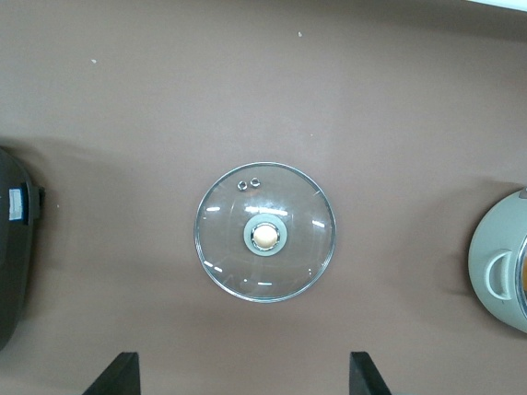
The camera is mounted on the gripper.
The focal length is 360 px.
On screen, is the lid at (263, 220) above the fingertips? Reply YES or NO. YES.
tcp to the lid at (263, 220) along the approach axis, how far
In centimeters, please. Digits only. 44.0
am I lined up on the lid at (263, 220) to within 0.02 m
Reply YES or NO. NO.
